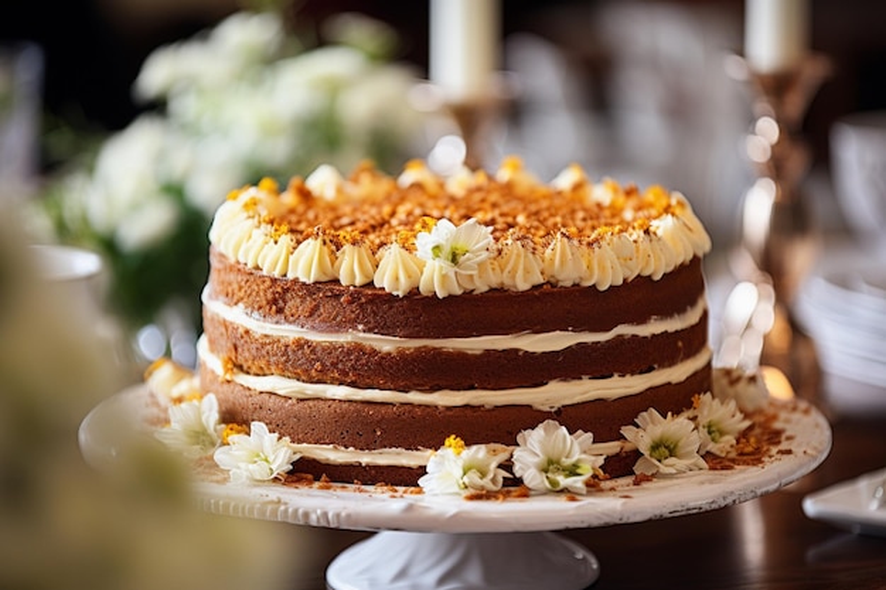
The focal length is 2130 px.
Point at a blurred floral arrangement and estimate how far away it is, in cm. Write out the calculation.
Position in the image: (227, 146)
Edge pixels: (68, 242), (391, 33)
Size in the image = sqrt((391 - 68)^2 + (242 - 33)^2) = 385 px
Physical size: about 25.8 cm
Distance = focal length * physical size / size in the image = 2130 * 25.8 / 385 = 142.7 cm
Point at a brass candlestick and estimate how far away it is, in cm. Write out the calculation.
Position in the image: (780, 211)
Edge pixels: (777, 72), (803, 395)
Size in the image = sqrt((803 - 777)^2 + (395 - 72)^2) = 324 px
Physical size: about 18.7 cm
Distance = focal length * physical size / size in the image = 2130 * 18.7 / 324 = 122.9 cm
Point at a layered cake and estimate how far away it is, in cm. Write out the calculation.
Position in the image: (449, 311)
Edge pixels: (207, 324), (704, 303)
Size in the image = sqrt((704 - 207)^2 + (324 - 303)^2) = 497 px
Physical size: about 21.0 cm
Distance = focal length * physical size / size in the image = 2130 * 21.0 / 497 = 90.0 cm
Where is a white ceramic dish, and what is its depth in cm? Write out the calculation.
Position in the image: (476, 511)
Edge pixels: (85, 454), (815, 466)
Size in the image = sqrt((815 - 85)^2 + (466 - 454)^2) = 730 px
Physical size: about 29.2 cm
Distance = focal length * physical size / size in the image = 2130 * 29.2 / 730 = 85.2 cm
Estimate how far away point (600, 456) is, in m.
0.890
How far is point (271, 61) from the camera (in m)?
1.523
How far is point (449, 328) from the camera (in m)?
0.881
